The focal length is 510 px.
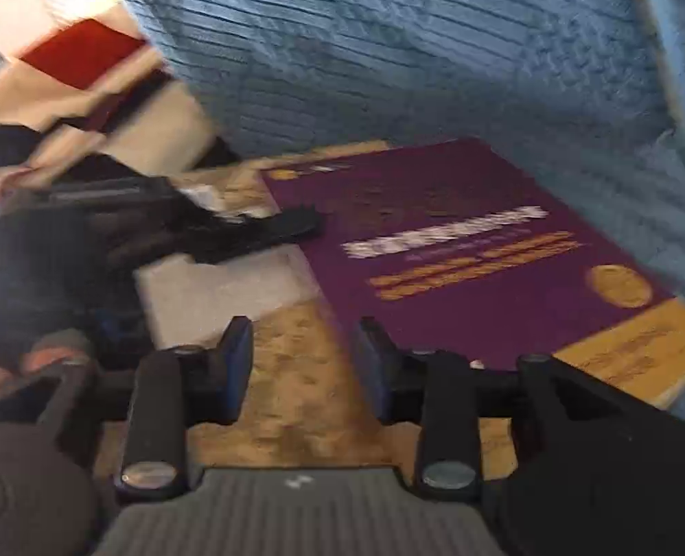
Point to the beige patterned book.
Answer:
(293, 392)

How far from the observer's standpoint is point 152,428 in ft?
0.225

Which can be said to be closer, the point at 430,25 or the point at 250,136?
the point at 430,25

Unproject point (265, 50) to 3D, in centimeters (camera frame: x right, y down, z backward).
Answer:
(-5.5, -16.8, -34.6)

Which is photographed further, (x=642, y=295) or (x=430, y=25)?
(x=430, y=25)

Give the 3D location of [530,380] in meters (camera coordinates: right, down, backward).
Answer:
(0.033, 0.019, -0.085)

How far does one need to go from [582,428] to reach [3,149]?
0.589 metres

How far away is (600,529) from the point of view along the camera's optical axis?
48 mm

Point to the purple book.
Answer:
[465, 248]

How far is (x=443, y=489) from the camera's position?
0.194ft

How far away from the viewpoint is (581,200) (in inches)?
10.63

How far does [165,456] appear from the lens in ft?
0.206

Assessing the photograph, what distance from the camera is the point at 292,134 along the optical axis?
402 mm

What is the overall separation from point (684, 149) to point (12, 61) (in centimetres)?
69.3

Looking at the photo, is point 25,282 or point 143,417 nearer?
point 143,417

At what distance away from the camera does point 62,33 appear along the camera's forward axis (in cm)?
49.6

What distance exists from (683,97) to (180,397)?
278 mm

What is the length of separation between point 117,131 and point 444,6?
30.2 cm

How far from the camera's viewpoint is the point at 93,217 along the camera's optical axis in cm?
19.8
